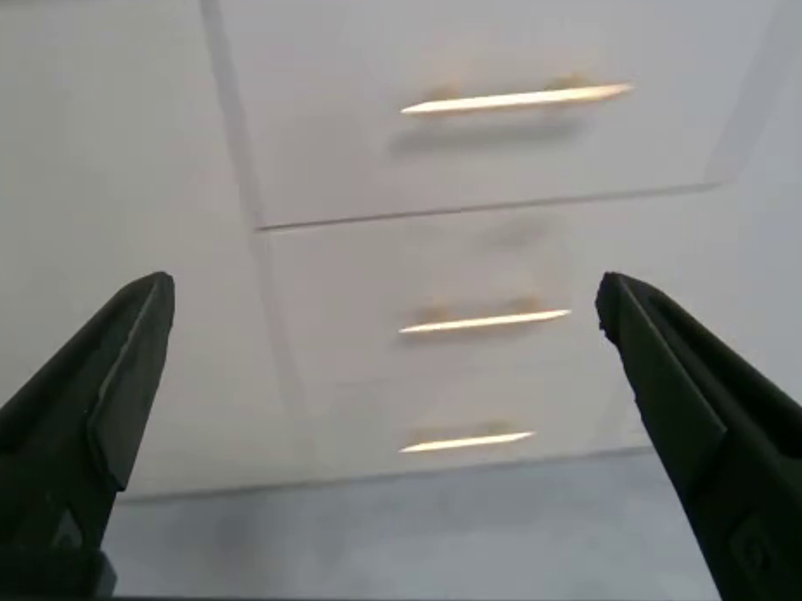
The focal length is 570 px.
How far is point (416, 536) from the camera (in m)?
0.76
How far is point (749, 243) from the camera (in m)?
0.55
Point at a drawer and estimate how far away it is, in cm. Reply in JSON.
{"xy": [343, 56], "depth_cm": 37.6}
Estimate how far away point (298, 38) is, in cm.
36.4
